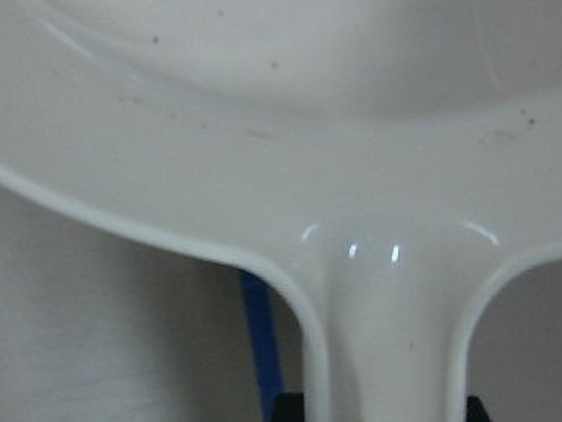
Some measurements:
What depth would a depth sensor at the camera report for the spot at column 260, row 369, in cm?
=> ~26.2 centimeters
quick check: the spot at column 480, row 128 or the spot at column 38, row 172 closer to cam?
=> the spot at column 38, row 172
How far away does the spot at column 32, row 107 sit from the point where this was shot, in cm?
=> ~15.1 centimeters
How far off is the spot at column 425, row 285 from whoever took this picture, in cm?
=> ~14.4 centimeters
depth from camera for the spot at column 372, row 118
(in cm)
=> ~17.5 centimeters
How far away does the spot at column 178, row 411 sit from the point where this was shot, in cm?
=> ~26.6 centimeters
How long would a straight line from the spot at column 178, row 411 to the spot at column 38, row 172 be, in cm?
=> ~15.0 centimeters
